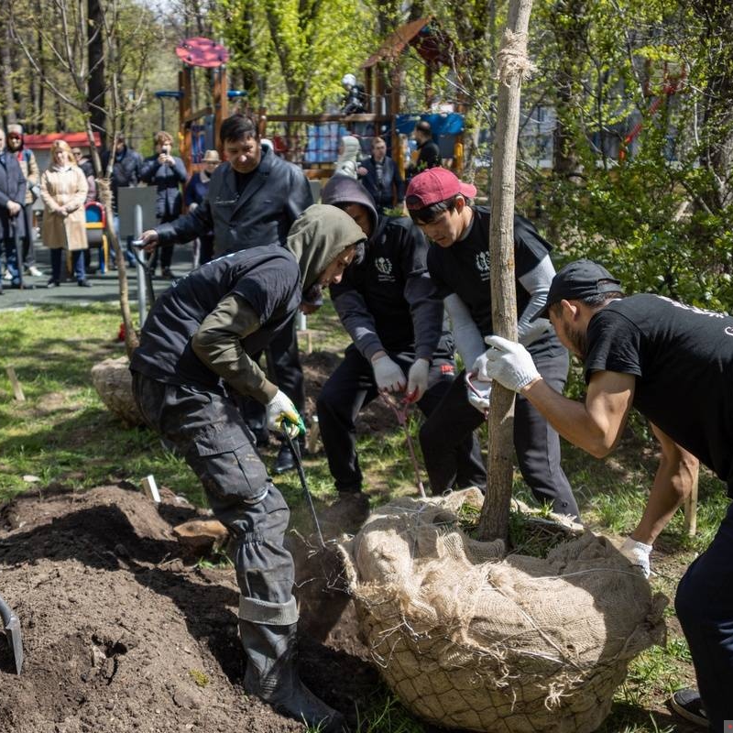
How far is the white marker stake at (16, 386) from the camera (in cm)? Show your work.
Edges: (9, 365), (21, 402)
True size ≈ 30.3 cm
Size in the image = √((21 − 9)² + (402 − 365)²) = 39 px
Focal length ≈ 900 px
Distance = focal length × true size ÷ size in the image = 900 × 30.3 ÷ 39 = 699.2 cm
